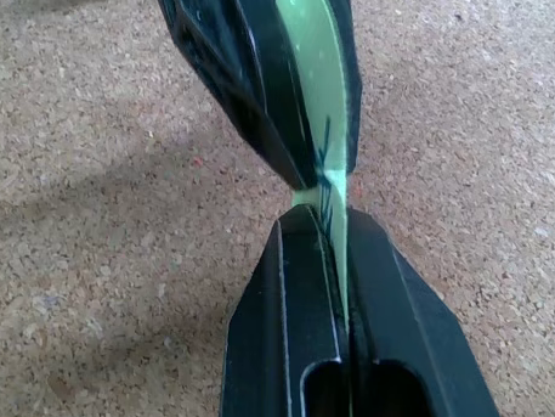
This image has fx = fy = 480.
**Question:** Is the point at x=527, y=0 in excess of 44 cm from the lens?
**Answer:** Nope.

